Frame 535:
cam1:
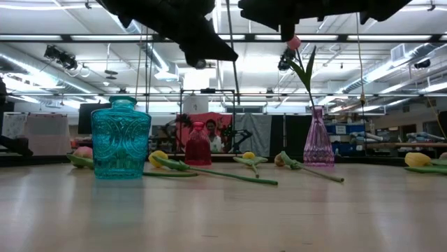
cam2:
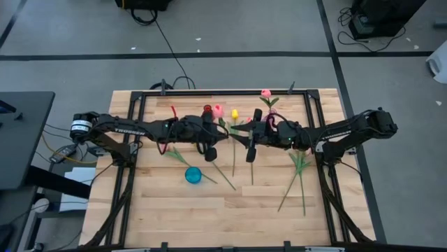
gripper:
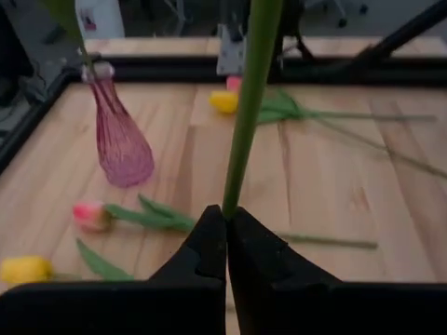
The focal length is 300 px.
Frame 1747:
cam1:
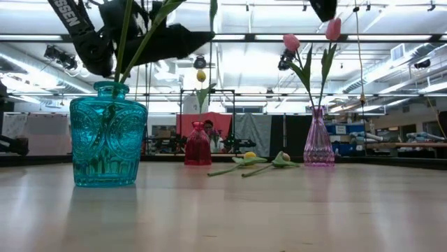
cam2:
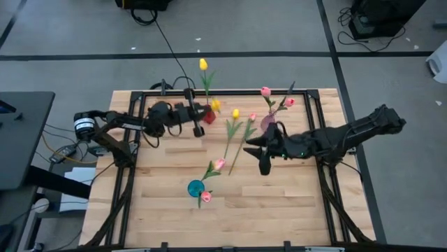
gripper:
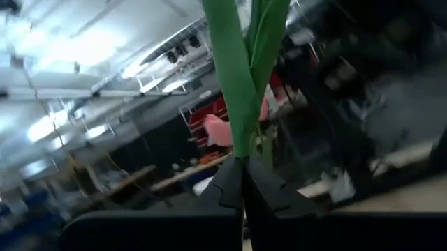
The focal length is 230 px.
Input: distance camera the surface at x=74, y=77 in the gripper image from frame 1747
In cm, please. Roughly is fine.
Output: Around 362 cm.
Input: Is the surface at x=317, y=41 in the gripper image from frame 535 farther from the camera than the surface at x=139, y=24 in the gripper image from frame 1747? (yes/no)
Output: No.
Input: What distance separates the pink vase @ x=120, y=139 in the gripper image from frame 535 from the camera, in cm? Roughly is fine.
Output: Around 35 cm.
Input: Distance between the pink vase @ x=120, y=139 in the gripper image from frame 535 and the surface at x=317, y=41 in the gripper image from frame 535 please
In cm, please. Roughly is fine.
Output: Around 47 cm.
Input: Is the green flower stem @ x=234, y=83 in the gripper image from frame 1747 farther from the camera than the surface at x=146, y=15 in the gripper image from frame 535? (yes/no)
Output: No.
